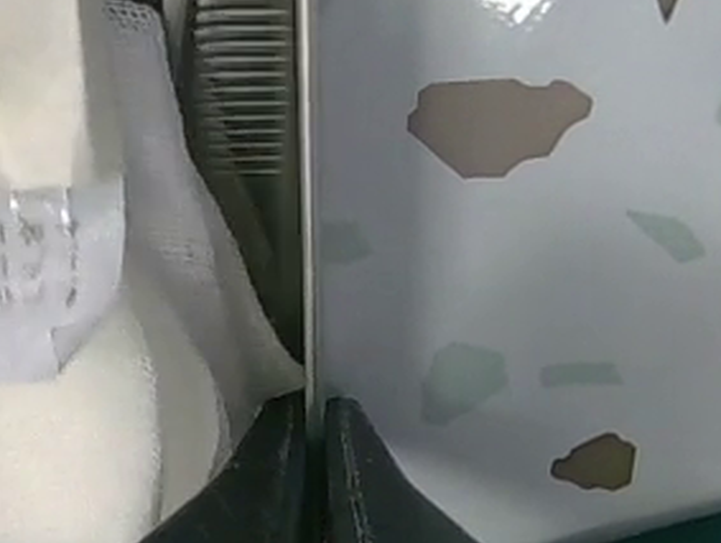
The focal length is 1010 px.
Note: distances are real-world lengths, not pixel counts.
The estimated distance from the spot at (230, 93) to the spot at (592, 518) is 7.6 centimeters.
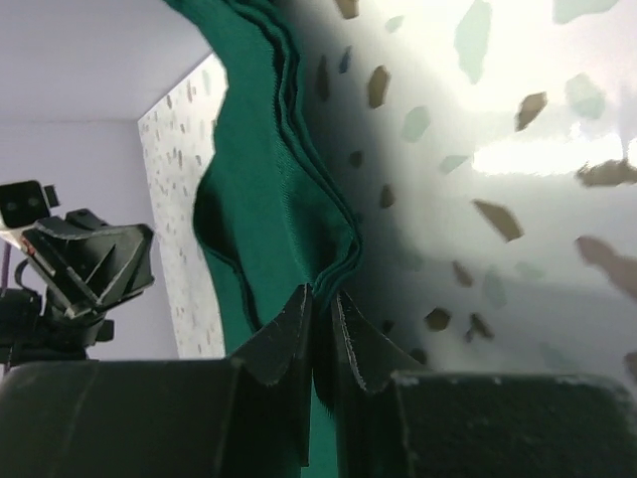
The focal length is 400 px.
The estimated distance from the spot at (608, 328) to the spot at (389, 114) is 10.0 centimeters.
